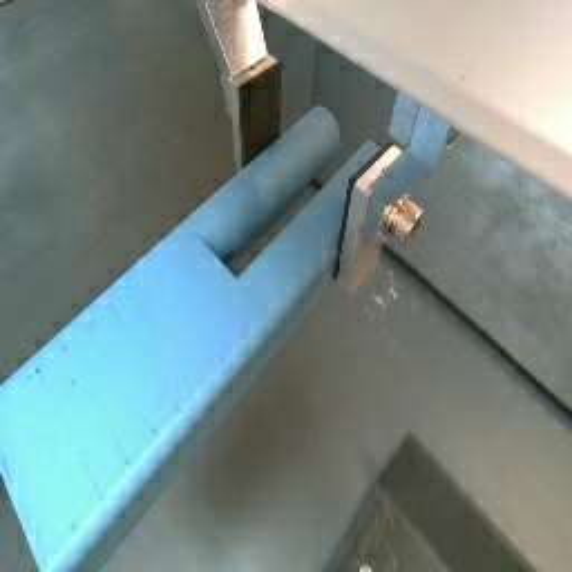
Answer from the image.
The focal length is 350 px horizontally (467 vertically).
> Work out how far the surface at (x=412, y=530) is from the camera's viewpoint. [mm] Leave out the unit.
252
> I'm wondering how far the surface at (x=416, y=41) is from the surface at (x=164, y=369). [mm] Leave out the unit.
93
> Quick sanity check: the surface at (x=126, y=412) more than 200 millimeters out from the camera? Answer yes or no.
No.
